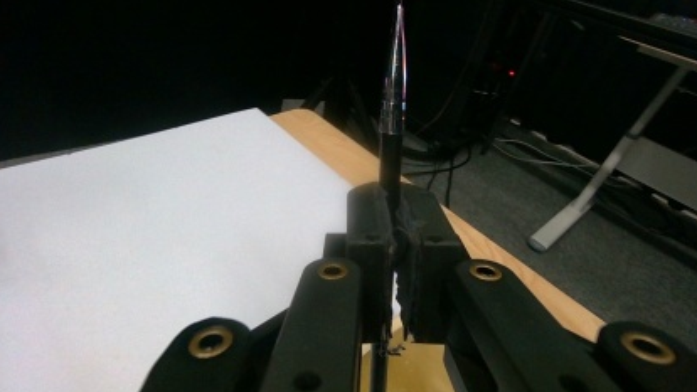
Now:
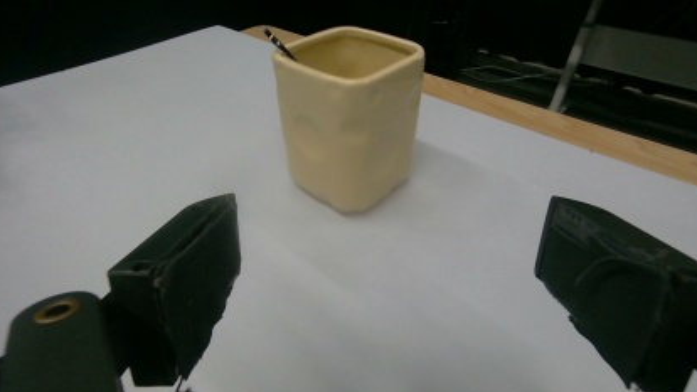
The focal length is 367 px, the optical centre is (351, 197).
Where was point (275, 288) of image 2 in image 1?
out of view
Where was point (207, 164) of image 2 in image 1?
hidden
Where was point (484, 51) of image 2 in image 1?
[515, 122]
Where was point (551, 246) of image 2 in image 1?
on the gripper
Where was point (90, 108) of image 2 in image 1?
[84, 229]
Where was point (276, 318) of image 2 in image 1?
out of view
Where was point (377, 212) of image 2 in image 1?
out of view
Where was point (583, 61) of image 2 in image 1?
[618, 168]
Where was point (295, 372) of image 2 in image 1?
out of view
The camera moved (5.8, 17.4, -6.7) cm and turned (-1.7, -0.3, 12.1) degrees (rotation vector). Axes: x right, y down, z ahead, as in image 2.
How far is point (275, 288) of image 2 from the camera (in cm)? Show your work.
Match in image 1: out of view, so can't triangulate
Estimated depth ≈ 23.5 cm
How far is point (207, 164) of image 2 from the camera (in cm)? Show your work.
Match in image 1: hidden, so can't triangulate
Estimated depth ≈ 33.4 cm
